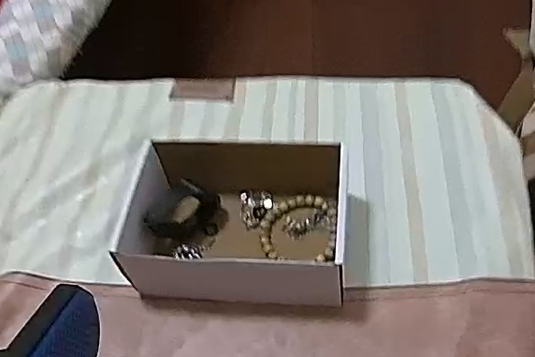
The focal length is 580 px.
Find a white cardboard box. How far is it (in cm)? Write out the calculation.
Pixel: (228, 167)
Edges: (227, 302), (232, 142)
Apparent size = √((232 - 227)² + (302 - 142)²) = 160 px
Physical size ≈ 14.2 cm
Depth = focal length · physical size / apparent size = 580 · 14.2 / 160 = 51.5 cm
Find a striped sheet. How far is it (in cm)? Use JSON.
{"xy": [436, 184], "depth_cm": 55.0}
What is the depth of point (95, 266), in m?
0.49
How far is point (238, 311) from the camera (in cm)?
46.5
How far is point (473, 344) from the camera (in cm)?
43.5
